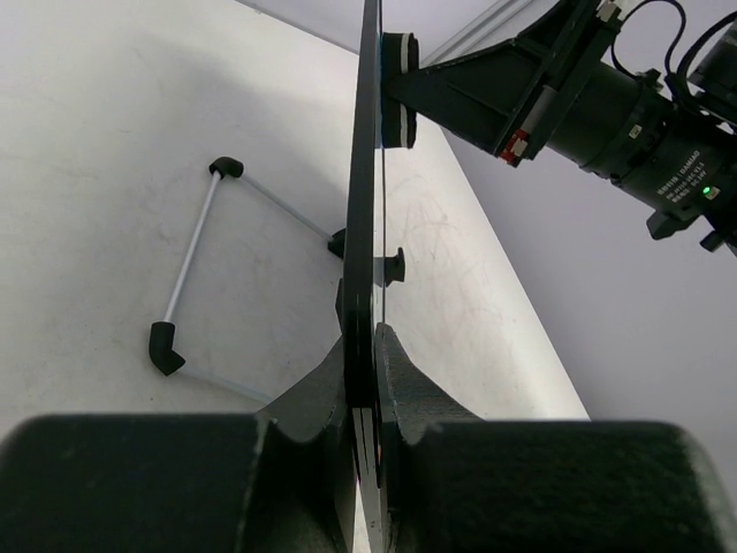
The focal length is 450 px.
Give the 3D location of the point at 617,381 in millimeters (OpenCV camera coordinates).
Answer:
(424, 169, 775)

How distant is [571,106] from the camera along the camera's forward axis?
258 mm

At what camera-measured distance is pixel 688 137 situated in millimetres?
258

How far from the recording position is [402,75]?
0.29 m

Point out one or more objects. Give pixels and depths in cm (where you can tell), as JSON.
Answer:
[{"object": "whiteboard", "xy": [366, 207]}, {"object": "eraser", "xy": [393, 127], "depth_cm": 30.5}]

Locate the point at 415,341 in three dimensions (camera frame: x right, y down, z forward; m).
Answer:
(0.039, 0.052, 0.409)

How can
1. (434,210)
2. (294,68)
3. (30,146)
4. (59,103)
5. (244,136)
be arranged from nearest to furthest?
1. (30,146)
2. (59,103)
3. (244,136)
4. (294,68)
5. (434,210)

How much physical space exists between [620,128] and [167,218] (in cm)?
26.2

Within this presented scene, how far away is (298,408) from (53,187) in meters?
0.19

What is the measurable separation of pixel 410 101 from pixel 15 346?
246mm

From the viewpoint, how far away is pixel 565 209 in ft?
2.50

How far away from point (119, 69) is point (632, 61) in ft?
2.34

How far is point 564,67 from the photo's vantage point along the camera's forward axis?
25.3cm

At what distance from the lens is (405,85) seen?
11.43 inches

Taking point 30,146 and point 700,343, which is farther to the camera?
point 700,343

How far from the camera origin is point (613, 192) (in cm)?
72.6

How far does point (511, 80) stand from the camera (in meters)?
0.27

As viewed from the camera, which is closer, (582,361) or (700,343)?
(700,343)
